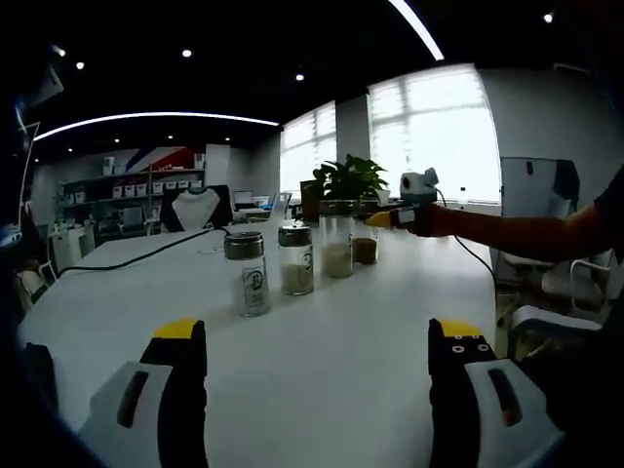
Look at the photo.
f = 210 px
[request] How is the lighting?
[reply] The room is fairly dim, while the windows at the back are bright and overexposed.
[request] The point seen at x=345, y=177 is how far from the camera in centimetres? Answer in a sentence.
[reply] That's 99.6 centimetres.
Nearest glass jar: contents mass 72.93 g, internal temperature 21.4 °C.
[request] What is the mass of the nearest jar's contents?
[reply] The contents of the nearest jar have a mass of 72.93 g.
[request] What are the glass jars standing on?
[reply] The glass jars are standing on a white table.
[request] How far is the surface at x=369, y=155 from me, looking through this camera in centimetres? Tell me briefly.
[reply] Depth: 262.2 centimetres.
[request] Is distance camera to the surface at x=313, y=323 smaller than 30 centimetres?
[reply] Yes
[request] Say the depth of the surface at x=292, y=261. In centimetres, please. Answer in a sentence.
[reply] It's 25.4 centimetres away.
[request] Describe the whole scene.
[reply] A wide-angle view shows an office-like room with a long white table, several lidded glass jars and a leafy green plant. Two gripper fingers with yellow tips are in the foreground, and a person's arm reaches in from the right holding a similar yellow-tipped device. Shelves, chairs and bright windows are in the background.
